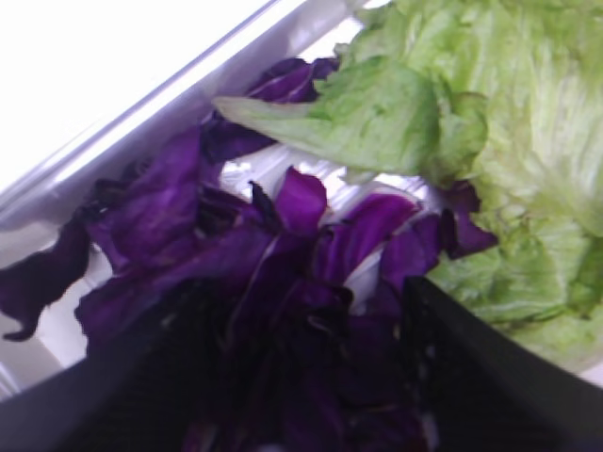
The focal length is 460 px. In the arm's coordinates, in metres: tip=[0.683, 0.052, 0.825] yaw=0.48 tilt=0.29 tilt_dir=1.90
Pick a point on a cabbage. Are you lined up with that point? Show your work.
Cabbage: at (273, 282)
Spot straight below the gripper: (304, 303)
Error right in the picture ~ -0.008 m
Error up in the picture ~ 0.006 m
Picture right, in the arm's axes = (cos(yaw), sin(yaw)) = (cos(0.48), sin(0.48)) = (0.887, 0.462)
Picture up, in the arm's axes = (-sin(yaw), cos(yaw)) = (-0.462, 0.887)
Move = error right * picture right + error up * picture up = -0.008 * (0.887, 0.462) + 0.006 * (-0.462, 0.887) = (-0.010, 0.002) m
Target = tip + move = (0.683, 0.052) + (-0.010, 0.002) = (0.673, 0.054) m
Distance to move = sqrt((-0.010)**2 + 0.002**2) = 0.010 m
Lined up (within 0.02 m)? 0.010 < 0.02, so yes
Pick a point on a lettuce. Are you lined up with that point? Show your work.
Lettuce: at (470, 141)
Spot straight below the gripper: (304, 303)
Error right in the picture ~ 0.040 m
Error up in the picture ~ 0.044 m
Picture right, in the arm's axes = (cos(yaw), sin(yaw)) = (cos(0.48), sin(0.48)) = (0.887, 0.462)
Picture up, in the arm's axes = (-sin(yaw), cos(yaw)) = (-0.462, 0.887)
Move = error right * picture right + error up * picture up = 0.040 * (0.887, 0.462) + 0.044 * (-0.462, 0.887) = (0.015, 0.058) m
Target = tip + move = (0.683, 0.052) + (0.015, 0.058) = (0.698, 0.110) m
Distance to move = sqrt(0.015**2 + 0.058**2) = 0.060 m
Lined up (within 0.02 m)? 0.060 >= 0.02, so no
